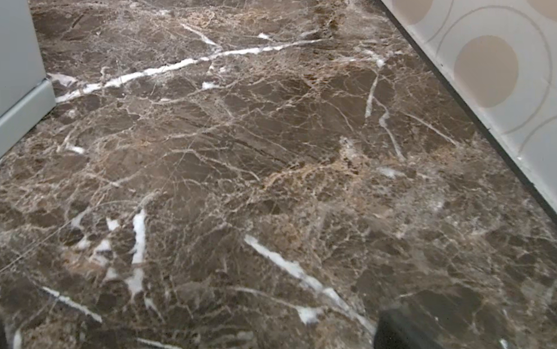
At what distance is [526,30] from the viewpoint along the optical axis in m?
0.336

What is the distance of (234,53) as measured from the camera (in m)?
0.272

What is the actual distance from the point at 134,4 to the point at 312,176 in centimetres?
18.7

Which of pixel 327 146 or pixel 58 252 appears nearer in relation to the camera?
pixel 58 252

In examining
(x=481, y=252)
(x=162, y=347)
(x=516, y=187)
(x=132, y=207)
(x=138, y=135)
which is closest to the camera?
(x=162, y=347)

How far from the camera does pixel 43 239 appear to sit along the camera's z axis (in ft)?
0.544

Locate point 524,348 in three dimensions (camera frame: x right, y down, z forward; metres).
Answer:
(0.105, 0.070, 0.213)

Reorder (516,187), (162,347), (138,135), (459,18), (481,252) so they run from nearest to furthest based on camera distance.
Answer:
(162,347) < (138,135) < (481,252) < (516,187) < (459,18)

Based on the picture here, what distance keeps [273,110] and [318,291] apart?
10.7cm

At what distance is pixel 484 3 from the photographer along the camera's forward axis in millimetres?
360

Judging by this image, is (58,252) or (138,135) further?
(138,135)

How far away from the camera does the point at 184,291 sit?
0.578 feet

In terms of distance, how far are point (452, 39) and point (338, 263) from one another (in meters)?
0.280

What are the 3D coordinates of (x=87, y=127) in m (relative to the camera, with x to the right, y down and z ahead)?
(-0.112, -0.025, 0.203)

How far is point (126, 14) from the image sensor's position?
10.42 inches

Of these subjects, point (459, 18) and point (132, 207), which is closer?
point (132, 207)

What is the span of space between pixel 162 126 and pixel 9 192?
90 mm

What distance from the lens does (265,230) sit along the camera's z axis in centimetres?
20.4

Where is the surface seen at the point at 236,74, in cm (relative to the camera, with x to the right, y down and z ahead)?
(-3.0, -6.6, 26.0)

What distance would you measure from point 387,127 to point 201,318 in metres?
0.167

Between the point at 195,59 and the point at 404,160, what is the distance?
0.485 feet

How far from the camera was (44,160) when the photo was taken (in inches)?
7.28

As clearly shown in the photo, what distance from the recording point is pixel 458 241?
23.6 cm
